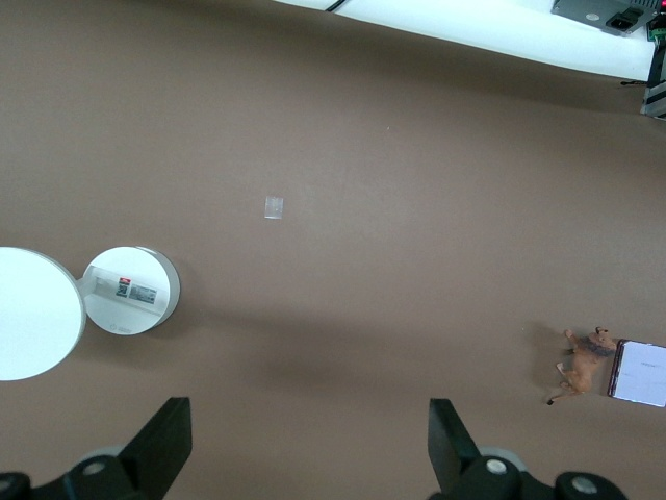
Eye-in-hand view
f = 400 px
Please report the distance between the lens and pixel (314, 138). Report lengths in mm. I'd say 564 millimeters.
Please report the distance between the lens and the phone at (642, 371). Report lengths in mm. I'd say 578 millimeters.
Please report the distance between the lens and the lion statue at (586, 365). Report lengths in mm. I'd say 535 millimeters.
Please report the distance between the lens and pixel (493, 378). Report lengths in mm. I'd say 581 millimeters.
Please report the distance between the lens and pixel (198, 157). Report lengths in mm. I'd say 560 millimeters.
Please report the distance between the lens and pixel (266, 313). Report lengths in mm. I'd say 569 millimeters.
